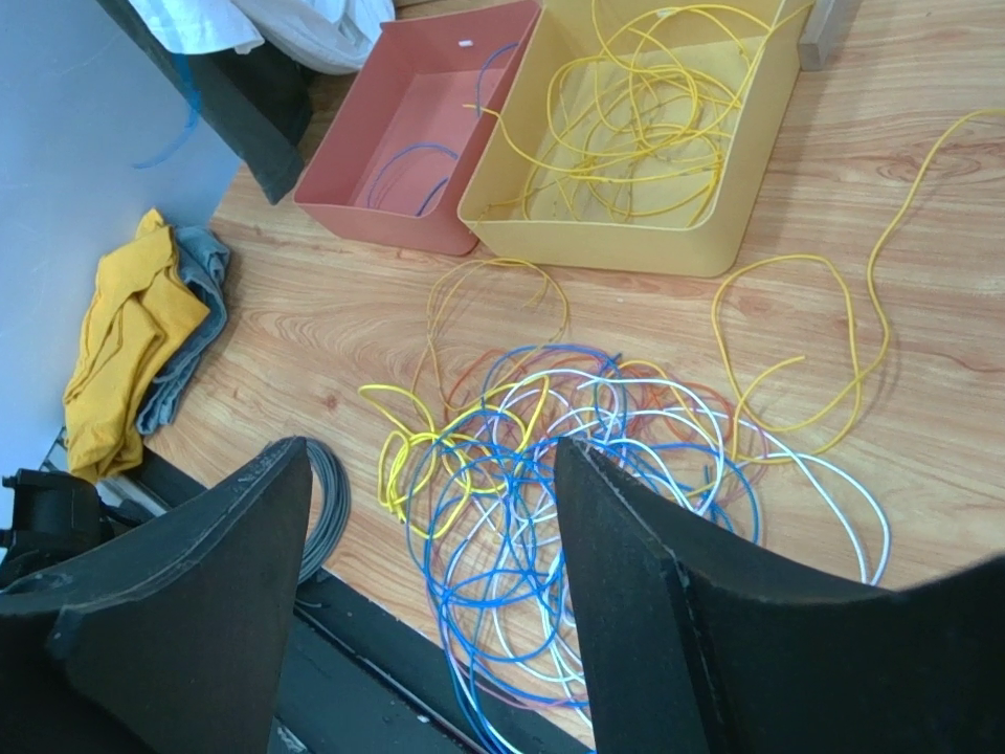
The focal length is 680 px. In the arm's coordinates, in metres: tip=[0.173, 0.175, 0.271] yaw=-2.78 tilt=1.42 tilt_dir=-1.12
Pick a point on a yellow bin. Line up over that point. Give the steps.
Yellow bin: at (544, 226)
Going straight down, the gripper lands at: (711, 621)
Gap right in the picture: about -0.042 m
Gap up in the picture: about 0.238 m
Picture right, in the arm's axes = (cos(yaw), sin(yaw)) = (cos(-2.78), sin(-2.78)) = (-0.935, -0.354)
Picture up, in the arm's axes = (-sin(yaw), cos(yaw)) = (0.354, -0.935)
Move = gap right * picture right + gap up * picture up = -0.042 * (-0.935, -0.354) + 0.238 * (0.354, -0.935) = (0.124, -0.208) m
Goal = tip + move = (0.173, 0.175) + (0.124, -0.208) = (0.297, -0.033) m
Distance to move = sqrt(0.124^2 + (-0.208)^2) = 0.242 m
Lined up before the move (within 0.02 m)? 0.242 >= 0.02, so no
